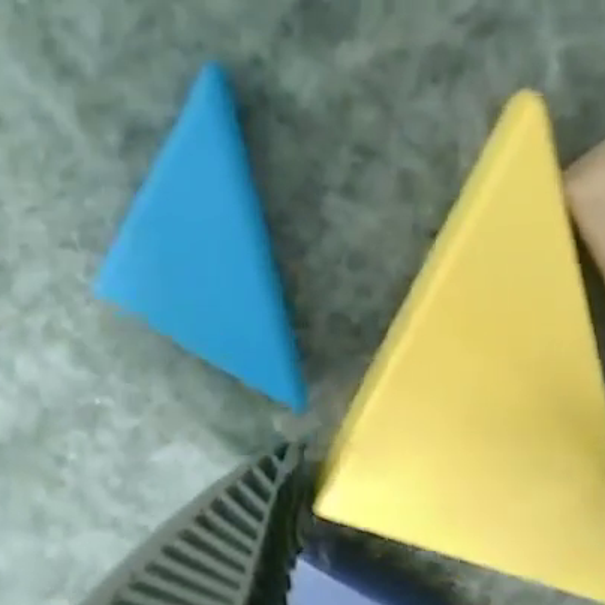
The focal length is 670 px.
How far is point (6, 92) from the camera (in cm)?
9.4
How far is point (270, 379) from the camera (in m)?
0.104
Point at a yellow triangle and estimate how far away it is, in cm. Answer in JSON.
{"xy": [485, 390], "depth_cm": 10.0}
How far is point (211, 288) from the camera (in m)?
0.097
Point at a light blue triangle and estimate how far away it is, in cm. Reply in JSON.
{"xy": [201, 255], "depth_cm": 9.5}
